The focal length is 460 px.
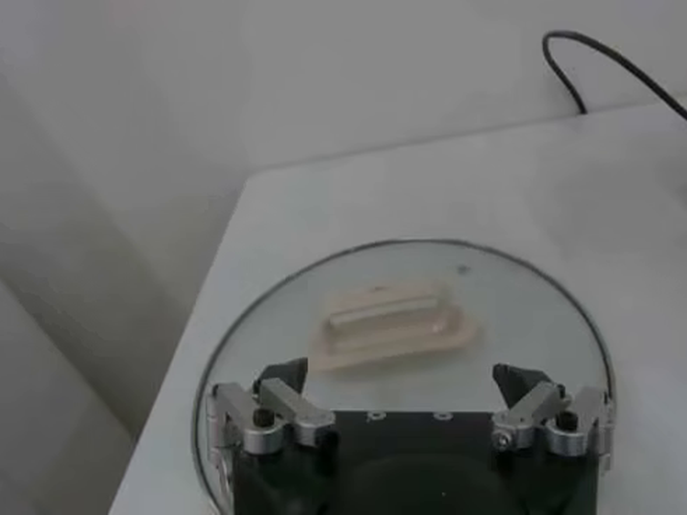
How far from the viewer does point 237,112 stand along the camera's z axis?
58.8 centimetres

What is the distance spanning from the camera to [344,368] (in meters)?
0.312

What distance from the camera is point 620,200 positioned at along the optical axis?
41.6 cm

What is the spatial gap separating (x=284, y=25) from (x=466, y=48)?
0.215 m

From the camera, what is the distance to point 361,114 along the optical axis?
1.927ft

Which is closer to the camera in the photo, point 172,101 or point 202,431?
point 202,431

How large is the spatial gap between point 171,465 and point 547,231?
13.65 inches

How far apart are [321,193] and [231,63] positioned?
188 millimetres

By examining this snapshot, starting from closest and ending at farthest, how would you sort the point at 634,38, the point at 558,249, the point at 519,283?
the point at 519,283
the point at 558,249
the point at 634,38

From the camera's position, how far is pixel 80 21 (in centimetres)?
53.0

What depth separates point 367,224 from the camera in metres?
0.468

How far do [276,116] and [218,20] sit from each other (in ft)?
0.400

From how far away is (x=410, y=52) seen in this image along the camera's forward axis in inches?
21.39

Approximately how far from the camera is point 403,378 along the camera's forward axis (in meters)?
0.301

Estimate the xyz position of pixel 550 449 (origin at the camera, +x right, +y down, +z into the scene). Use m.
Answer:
(0.066, 0.061, 0.141)

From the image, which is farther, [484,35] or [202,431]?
[484,35]

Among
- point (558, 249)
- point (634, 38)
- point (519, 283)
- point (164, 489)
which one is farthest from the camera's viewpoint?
point (634, 38)

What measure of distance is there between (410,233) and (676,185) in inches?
10.24

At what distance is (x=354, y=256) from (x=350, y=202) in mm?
112

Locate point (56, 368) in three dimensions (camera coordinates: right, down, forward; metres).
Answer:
(-0.381, 0.148, 0.638)

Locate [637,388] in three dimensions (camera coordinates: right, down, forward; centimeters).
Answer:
(17.9, 8.0, 26.5)

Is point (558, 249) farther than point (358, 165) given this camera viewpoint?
No

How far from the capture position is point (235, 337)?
0.369m
